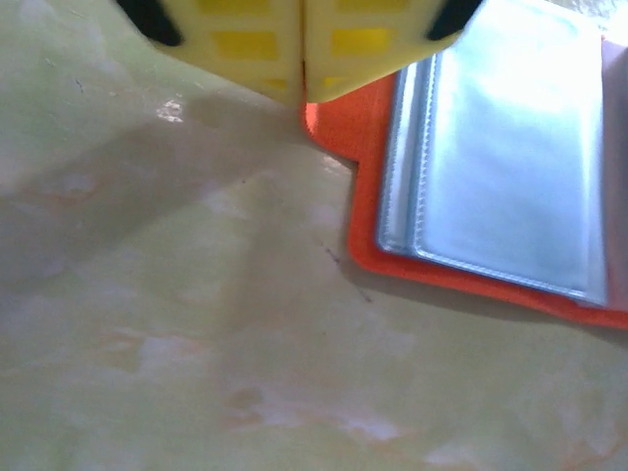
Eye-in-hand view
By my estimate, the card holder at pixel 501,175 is 109 mm from the camera.
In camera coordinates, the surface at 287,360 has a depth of 93 mm.
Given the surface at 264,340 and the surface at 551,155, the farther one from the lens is the surface at 551,155.
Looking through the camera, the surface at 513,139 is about 112 mm away.
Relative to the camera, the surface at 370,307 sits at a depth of 101 mm.
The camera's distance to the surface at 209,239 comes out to 96 mm.
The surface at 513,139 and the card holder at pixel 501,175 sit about 13 mm from each other.
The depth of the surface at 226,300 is 93 mm.
